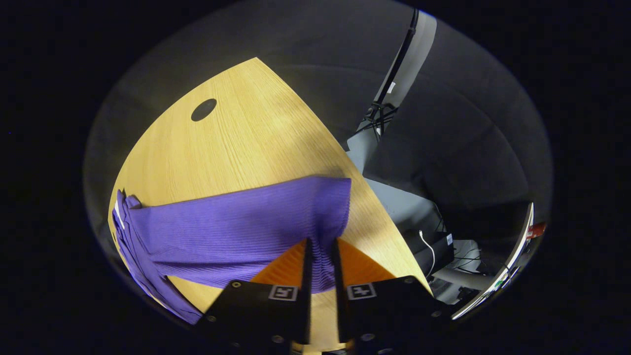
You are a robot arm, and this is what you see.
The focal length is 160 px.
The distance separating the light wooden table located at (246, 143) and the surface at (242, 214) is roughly 8.9 cm.
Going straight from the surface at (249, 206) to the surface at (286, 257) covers 6.8 cm.
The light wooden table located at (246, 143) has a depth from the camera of 16.2 cm.
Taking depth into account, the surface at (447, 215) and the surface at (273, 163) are 102.0 cm apart.
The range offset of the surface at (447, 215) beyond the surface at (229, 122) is 52.1 cm.
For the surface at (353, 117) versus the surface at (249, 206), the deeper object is the surface at (353, 117).
